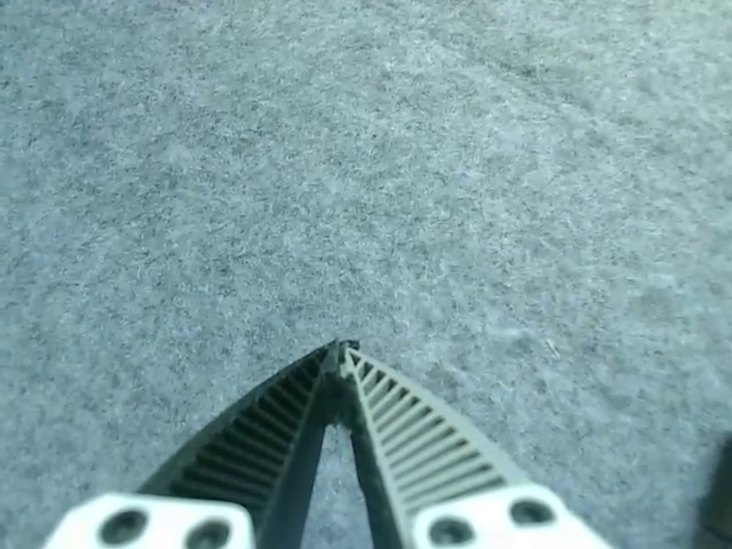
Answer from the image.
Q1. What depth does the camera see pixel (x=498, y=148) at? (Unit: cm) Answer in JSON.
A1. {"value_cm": 20.7}

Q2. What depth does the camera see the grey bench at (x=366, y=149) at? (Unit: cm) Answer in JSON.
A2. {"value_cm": 21.3}

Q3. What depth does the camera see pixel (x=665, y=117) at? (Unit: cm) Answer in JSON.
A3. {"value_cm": 20.4}

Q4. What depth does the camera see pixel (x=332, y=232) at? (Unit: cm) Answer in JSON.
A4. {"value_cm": 20.2}

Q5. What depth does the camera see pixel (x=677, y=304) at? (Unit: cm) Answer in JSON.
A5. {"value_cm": 17.9}

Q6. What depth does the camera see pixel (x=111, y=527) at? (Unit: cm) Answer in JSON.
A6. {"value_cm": 6.9}

